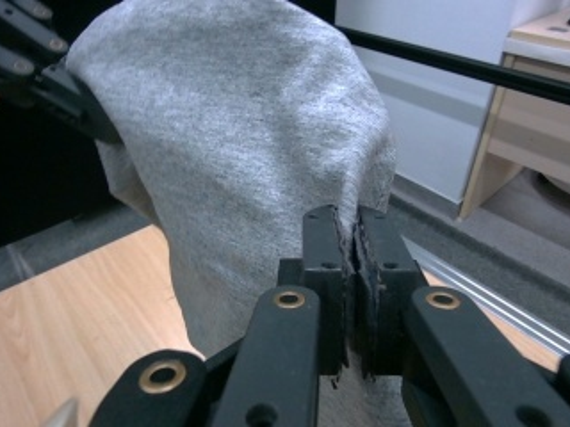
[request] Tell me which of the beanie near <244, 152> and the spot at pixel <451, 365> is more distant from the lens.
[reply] Comparing the beanie near <244, 152> with the spot at pixel <451, 365>, the object at greater depth is the beanie near <244, 152>.
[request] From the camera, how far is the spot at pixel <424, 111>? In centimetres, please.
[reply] In this image, the depth of the spot at pixel <424, 111> is roughly 147.0 centimetres.
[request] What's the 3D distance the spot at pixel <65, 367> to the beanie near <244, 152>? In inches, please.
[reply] The estimated distance from the beanie near <244, 152> to the spot at pixel <65, 367> is 18.0 inches.
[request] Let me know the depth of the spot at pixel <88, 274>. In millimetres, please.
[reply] The spot at pixel <88, 274> has a depth from the camera of 580 millimetres.
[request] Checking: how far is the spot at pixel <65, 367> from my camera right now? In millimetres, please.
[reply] The distance between the lens and the spot at pixel <65, 367> is 463 millimetres.
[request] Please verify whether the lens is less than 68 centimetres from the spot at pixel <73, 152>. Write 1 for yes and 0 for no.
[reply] 0
